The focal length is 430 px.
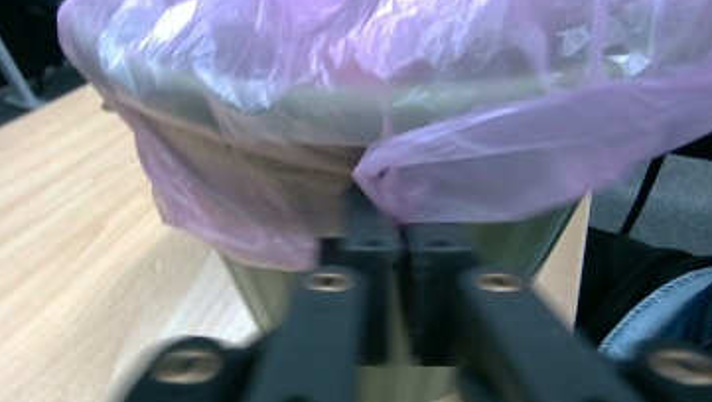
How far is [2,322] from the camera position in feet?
0.92

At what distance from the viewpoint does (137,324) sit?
0.28 m

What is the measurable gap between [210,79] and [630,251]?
0.43m

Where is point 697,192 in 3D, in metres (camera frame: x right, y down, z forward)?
(1.035, -0.026, 1.295)

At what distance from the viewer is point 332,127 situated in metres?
0.10

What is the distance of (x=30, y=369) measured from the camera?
0.832 ft

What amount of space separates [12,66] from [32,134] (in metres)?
1.78

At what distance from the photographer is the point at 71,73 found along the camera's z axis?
2.10 meters

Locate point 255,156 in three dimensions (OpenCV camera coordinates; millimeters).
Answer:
(-25, -11, 106)

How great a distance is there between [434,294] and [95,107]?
54.8 centimetres

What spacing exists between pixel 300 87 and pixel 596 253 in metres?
0.40

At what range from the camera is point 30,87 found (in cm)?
194.8

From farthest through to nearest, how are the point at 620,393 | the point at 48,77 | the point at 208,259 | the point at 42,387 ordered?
the point at 48,77, the point at 208,259, the point at 42,387, the point at 620,393

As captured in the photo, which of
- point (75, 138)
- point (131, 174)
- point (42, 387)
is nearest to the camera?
point (42, 387)

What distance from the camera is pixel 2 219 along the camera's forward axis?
1.175ft

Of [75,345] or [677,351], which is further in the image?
[75,345]

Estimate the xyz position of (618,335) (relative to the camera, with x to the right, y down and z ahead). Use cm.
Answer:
(20.1, 10.4, 32.5)

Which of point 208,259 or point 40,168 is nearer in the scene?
point 208,259

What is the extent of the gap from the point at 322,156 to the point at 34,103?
2.26m

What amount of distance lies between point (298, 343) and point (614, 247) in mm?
433

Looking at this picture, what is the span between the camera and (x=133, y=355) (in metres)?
0.26

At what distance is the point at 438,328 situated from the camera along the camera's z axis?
0.278 feet

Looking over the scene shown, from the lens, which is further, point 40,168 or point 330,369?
point 40,168
